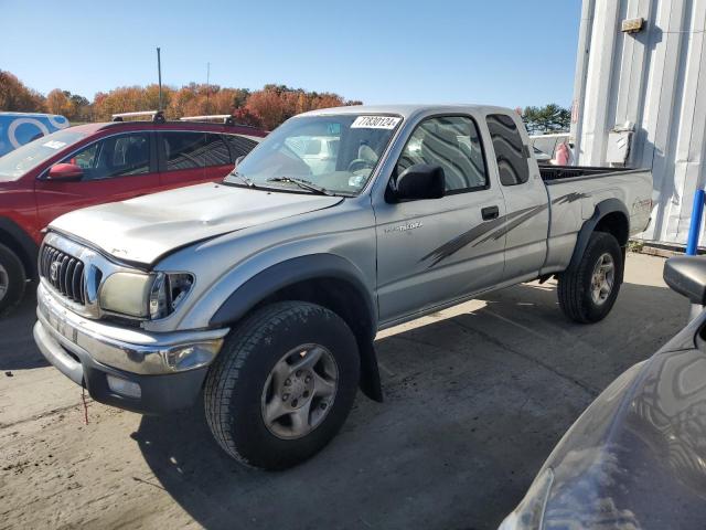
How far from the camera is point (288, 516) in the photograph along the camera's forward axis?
2.64 meters

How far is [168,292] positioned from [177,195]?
131 cm

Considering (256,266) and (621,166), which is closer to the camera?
(256,266)

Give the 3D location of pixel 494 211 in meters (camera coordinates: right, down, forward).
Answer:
(1.00, -0.38, 4.02)

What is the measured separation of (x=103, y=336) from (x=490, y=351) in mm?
3063

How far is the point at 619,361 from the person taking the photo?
14.6 ft

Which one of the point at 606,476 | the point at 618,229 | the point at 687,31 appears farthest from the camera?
the point at 687,31

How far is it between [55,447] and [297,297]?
1.61 meters

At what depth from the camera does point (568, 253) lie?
193 inches

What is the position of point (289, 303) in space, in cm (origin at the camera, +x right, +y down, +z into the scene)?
(-32, 19, 289)

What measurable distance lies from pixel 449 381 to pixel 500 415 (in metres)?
0.55

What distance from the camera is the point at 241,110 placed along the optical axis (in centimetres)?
5150

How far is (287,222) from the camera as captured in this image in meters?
2.92

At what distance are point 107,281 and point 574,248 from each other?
382 cm

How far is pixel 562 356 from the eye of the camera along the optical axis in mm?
4547

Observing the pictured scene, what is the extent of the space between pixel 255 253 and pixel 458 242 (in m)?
1.58

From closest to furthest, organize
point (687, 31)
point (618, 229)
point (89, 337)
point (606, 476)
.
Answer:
point (606, 476) < point (89, 337) < point (618, 229) < point (687, 31)

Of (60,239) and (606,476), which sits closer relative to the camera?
(606,476)

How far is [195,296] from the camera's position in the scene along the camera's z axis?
2.52 metres

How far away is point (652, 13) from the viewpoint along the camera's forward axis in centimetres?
782

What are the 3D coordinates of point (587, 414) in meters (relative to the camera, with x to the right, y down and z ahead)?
(0.72, 0.46, 1.76)

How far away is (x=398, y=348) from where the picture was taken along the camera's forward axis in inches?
184

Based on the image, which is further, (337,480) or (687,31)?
(687,31)
